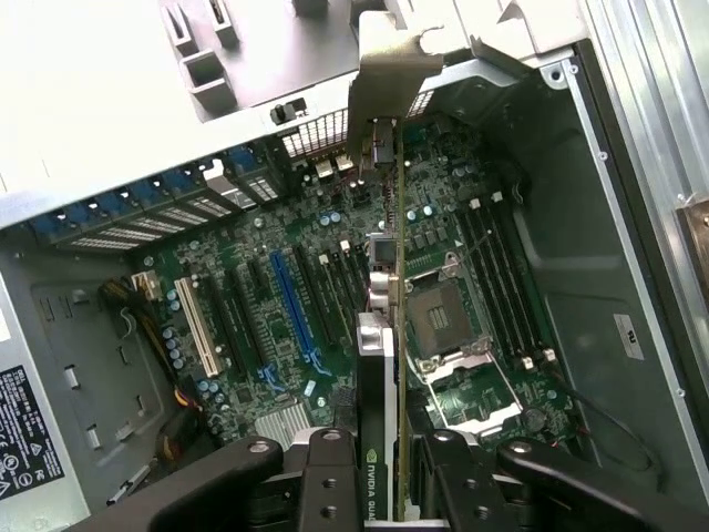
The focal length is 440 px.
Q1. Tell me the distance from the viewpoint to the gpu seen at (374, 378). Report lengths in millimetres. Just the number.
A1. 131

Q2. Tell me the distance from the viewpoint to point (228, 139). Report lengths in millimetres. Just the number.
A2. 230

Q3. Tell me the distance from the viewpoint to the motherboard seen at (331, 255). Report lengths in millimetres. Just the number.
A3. 371

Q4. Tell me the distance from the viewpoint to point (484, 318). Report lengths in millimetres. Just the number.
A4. 386

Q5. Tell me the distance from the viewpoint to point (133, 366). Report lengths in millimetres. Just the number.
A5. 330

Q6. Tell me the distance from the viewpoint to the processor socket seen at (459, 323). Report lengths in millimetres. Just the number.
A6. 384

